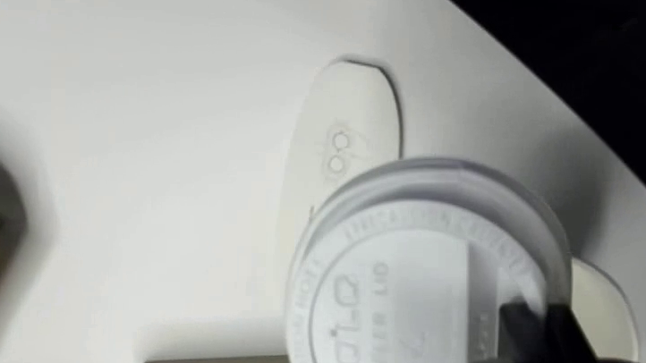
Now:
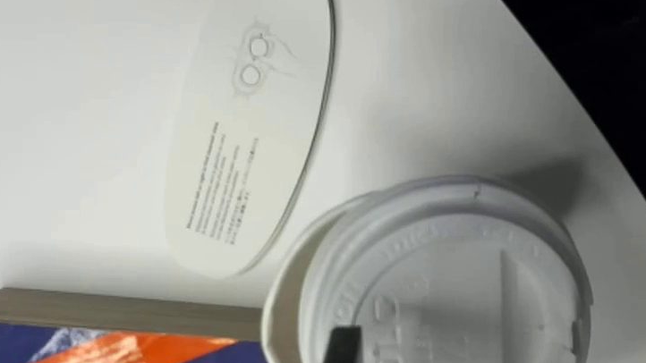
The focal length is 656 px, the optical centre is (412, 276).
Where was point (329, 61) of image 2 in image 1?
[399, 143]
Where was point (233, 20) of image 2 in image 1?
[316, 121]
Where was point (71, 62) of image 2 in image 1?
[186, 171]
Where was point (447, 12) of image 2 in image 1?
[492, 91]
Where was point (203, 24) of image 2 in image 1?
[292, 128]
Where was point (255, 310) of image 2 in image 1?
hidden
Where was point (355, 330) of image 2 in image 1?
moved
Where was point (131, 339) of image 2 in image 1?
out of view
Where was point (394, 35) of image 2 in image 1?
[450, 116]
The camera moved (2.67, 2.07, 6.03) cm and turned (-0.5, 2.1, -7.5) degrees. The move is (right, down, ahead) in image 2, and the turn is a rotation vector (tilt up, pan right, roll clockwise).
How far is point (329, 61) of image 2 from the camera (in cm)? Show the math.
Match in image 1: (399, 143)
Lens distortion: small
Corrected for the turn = (399, 143) rotated by (0.5, -2.1, 7.5) degrees = (393, 135)
Shift in y = 135 - 61 = 74 px
Pixels from centre = 135 - 276 = -141 px
Depth = (focal length * move down - pixels from centre * move ahead) / shift = (656 * 2.07 - (-141) * 6.03) / 74 = (1357.92 - (-850.23)) / 74 = 2208.15 / 74 = 29.8 cm
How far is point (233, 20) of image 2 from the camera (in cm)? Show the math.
Match in image 1: (316, 121)
Lens distortion: small
Corrected for the turn = (316, 121) rotated by (0.5, -2.1, 7.5) degrees = (313, 101)
Shift in y = 101 - 20 = 81 px
Pixels from centre = 101 - 276 = -175 px
Depth = (focal length * move down - pixels from centre * move ahead) / shift = (656 * 2.07 - (-175) * 6.03) / 81 = (1357.92 - (-1055.25)) / 81 = 2413.17 / 81 = 29.8 cm
